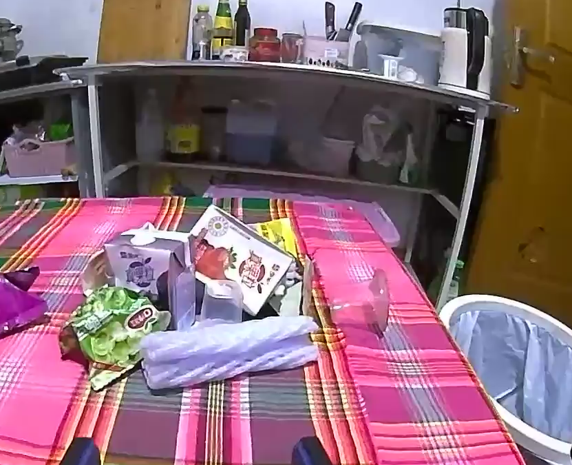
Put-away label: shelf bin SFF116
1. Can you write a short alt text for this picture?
Snack packages and cartons gathered on a cloth-covered table in front of a kitchen shelf.
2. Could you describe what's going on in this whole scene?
A table covered with a colourful cloth holds a cluster of cartons, snack packaging and a pale rolled item, with a clear cup lying on its side nearby. Behind it is a metal-framed shelf unit with bottles, jars, kitchen utensils and a kettle-like container on top. A lined waste bin and a wooden door are on the right.
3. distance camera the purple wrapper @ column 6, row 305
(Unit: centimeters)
26 centimeters
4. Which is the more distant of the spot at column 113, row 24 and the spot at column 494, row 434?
the spot at column 113, row 24
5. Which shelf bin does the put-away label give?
The label gives shelf bin SFF116.
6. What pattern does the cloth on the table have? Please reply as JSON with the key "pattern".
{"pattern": "plaid"}
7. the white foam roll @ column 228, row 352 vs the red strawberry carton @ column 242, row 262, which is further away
the red strawberry carton
